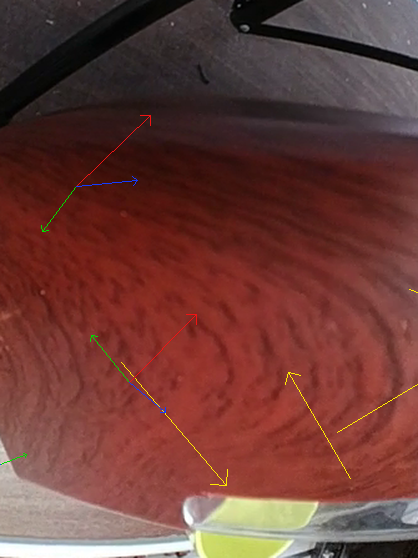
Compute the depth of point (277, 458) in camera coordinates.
7.0 cm, roughly.
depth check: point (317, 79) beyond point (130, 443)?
yes
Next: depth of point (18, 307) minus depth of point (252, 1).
Estimated -15.4 cm.
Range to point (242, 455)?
Depth: 7.2 cm.
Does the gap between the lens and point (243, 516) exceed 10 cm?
no
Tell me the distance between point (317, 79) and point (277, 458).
About 34.3 cm.
